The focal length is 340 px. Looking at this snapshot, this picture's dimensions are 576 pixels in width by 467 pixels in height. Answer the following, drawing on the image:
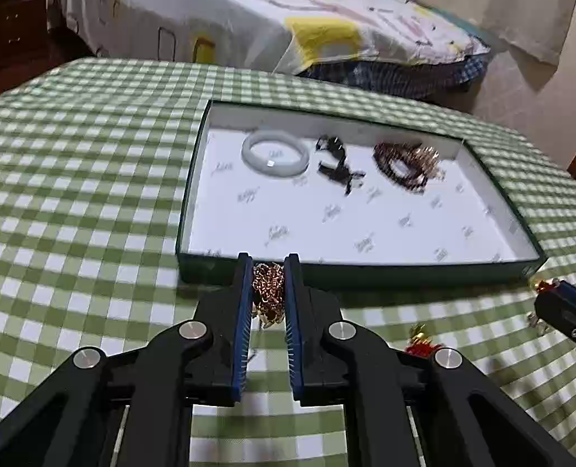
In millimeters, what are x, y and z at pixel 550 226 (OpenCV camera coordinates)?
(359, 7, 368)

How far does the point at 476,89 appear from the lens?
5.014 feet

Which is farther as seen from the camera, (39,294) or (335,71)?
(335,71)

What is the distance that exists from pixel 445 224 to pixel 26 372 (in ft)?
1.215

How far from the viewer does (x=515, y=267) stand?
0.844ft

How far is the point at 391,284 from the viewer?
24.6cm

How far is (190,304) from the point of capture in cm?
21.6

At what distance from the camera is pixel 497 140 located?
0.540m

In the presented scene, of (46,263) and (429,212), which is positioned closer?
(46,263)

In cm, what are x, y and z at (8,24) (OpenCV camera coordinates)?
(-156.7, -109.2, 114.8)

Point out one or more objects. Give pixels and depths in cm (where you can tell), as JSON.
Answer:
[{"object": "green tray", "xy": [325, 272], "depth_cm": 22.3}, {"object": "small red charm", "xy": [419, 336], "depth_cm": 22.6}, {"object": "gold chain necklace", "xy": [269, 294]}]

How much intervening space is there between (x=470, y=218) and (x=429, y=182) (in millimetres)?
65

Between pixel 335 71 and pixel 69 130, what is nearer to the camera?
pixel 69 130

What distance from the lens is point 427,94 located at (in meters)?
1.172

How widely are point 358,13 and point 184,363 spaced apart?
100.7 cm

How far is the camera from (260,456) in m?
0.158

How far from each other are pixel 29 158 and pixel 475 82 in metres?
1.922

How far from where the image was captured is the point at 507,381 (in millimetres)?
210
